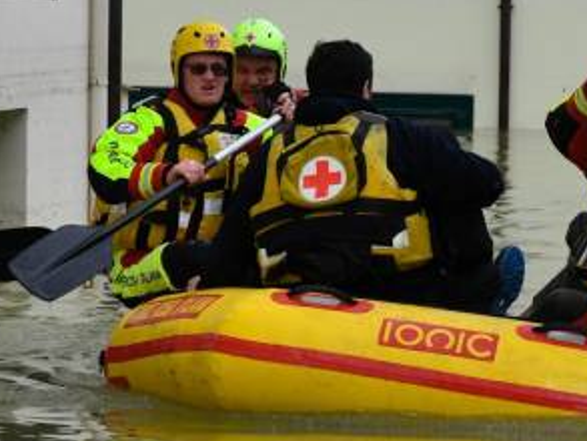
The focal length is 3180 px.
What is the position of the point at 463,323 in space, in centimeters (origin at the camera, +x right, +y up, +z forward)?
(66, -40, 1229)

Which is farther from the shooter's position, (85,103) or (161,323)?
(85,103)

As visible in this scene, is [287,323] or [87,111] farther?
[87,111]

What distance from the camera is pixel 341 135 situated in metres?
12.3

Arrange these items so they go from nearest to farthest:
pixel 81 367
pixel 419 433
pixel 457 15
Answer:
1. pixel 419 433
2. pixel 81 367
3. pixel 457 15

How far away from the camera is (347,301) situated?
40.5ft

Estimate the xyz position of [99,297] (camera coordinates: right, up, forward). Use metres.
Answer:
(-1.07, -0.42, 17.44)

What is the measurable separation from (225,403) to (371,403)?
23.9 inches

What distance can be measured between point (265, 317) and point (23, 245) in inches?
127

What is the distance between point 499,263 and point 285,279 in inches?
37.7

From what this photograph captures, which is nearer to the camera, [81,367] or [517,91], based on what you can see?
[81,367]

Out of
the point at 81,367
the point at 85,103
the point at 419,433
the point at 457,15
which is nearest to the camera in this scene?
the point at 419,433

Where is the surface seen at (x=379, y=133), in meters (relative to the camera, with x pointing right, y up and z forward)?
(0.33, 0.34, 12.34)

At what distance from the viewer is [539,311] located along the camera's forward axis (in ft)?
42.2

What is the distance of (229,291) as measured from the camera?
1260 cm

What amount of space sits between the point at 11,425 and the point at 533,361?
2.02 m

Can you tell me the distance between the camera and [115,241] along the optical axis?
13939 mm

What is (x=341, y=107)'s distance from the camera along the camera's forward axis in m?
12.4

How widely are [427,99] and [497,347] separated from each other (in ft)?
65.6

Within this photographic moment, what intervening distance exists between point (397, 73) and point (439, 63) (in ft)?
1.47

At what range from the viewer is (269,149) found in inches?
496

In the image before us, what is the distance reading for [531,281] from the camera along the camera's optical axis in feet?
59.5

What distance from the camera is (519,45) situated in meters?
31.7
